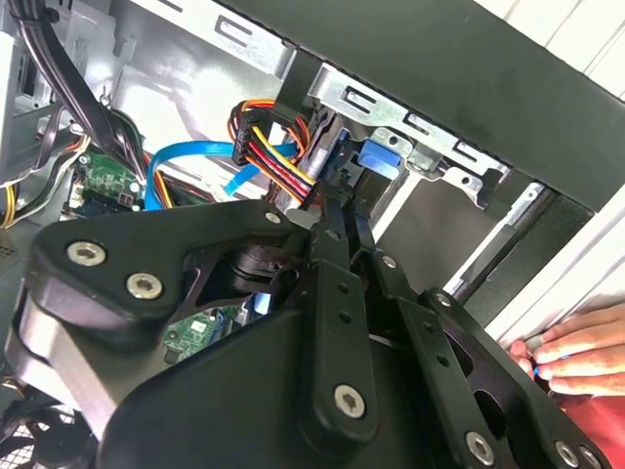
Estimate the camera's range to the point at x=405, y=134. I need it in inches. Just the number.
6.0
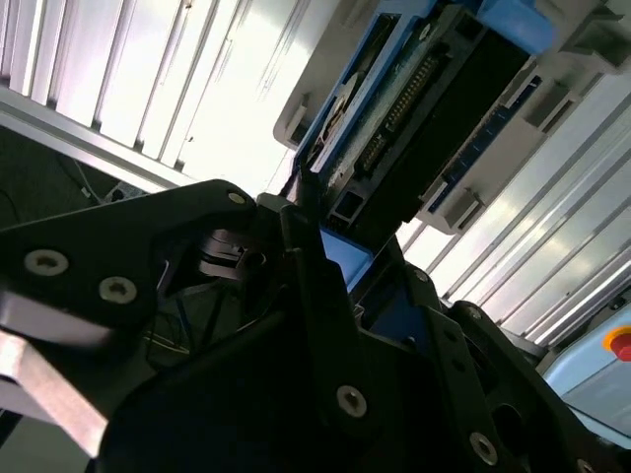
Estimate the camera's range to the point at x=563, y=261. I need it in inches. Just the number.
16.6
